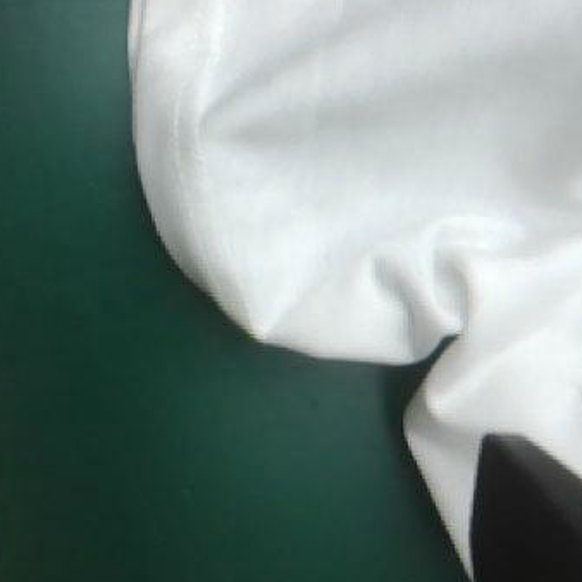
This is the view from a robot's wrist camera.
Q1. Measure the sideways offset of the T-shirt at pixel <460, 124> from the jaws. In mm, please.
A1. About 58 mm right, I think.

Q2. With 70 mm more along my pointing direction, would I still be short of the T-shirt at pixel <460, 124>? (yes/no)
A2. yes

